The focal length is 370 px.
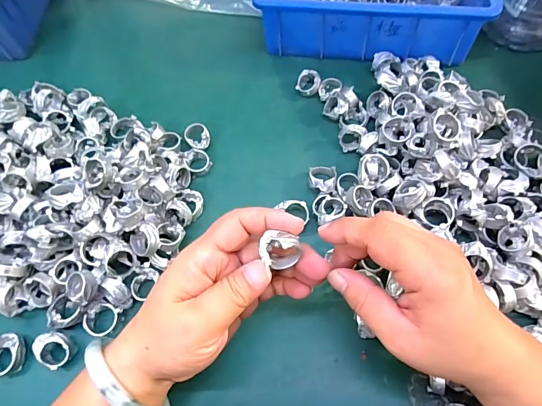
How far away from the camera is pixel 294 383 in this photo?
27.2cm

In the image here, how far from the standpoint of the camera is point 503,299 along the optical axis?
26.1 centimetres

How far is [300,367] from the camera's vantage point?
0.908 feet

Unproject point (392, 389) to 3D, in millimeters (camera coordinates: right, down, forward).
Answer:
(89, 136, 266)

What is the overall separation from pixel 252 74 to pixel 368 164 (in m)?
0.18

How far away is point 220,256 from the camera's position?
222 millimetres

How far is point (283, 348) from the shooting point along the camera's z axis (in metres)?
0.28

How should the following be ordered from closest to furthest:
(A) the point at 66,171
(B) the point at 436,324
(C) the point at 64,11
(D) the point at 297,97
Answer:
(B) the point at 436,324
(A) the point at 66,171
(D) the point at 297,97
(C) the point at 64,11

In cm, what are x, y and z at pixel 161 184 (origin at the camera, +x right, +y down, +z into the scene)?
(-9.2, -1.6, 32.0)

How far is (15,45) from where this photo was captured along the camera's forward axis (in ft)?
1.43

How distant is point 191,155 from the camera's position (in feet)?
1.19

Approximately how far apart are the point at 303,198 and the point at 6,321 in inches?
10.52

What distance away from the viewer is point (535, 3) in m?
0.36

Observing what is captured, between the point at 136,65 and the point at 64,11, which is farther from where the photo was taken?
the point at 64,11

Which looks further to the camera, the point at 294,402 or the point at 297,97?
the point at 297,97

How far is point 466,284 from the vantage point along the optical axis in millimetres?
187

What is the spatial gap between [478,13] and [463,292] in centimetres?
28.8

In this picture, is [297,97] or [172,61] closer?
[297,97]

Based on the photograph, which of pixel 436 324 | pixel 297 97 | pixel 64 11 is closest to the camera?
pixel 436 324

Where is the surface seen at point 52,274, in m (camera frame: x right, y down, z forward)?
(-0.172, 0.056, 0.300)

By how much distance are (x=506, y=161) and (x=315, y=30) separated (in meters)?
0.23

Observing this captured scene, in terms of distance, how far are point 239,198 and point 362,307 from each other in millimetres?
168

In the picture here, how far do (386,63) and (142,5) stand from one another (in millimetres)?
333
